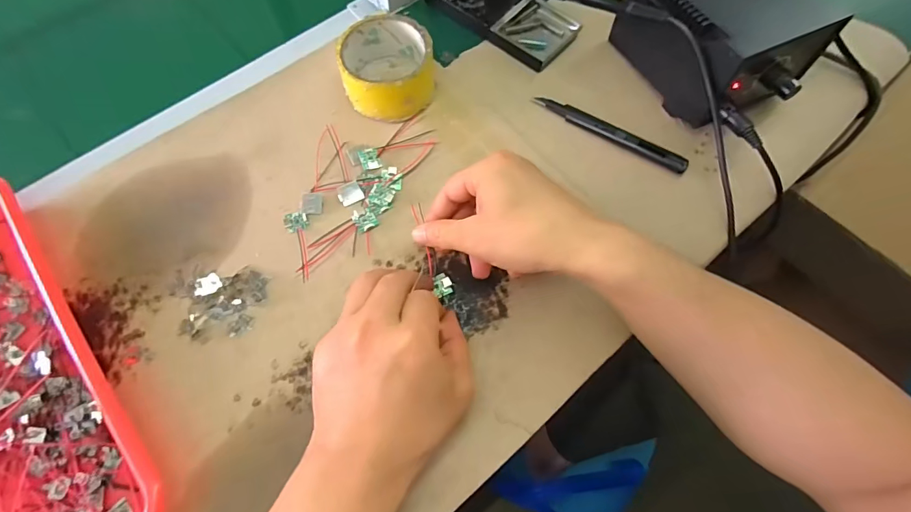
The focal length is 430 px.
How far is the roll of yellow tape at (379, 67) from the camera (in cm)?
40.0
